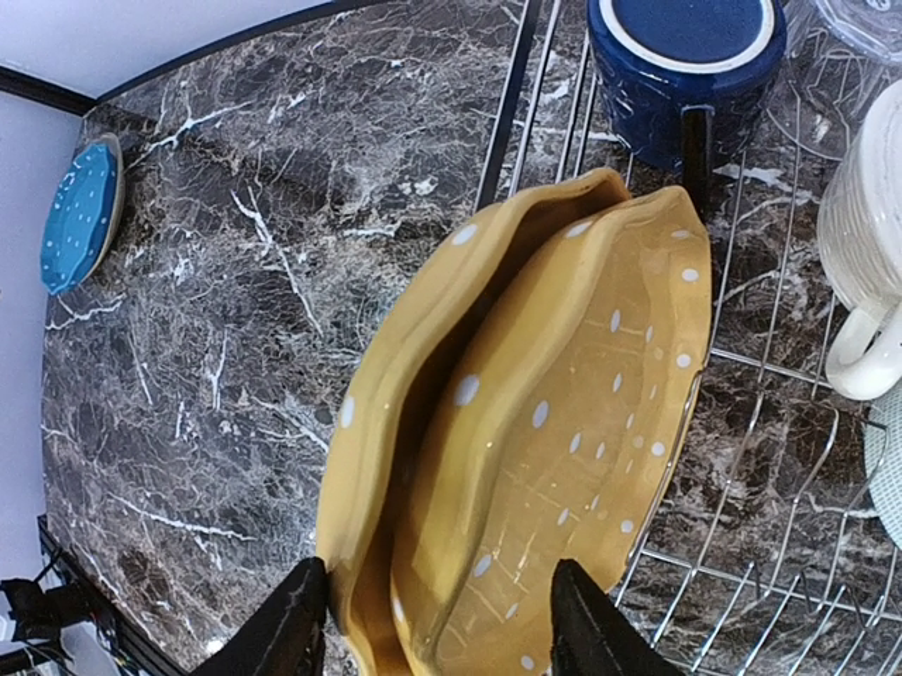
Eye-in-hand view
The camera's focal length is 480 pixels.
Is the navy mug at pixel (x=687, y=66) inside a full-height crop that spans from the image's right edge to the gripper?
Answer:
Yes
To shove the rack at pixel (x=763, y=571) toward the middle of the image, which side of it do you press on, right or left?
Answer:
Right
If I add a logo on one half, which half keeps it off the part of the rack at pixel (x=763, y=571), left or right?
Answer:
Left
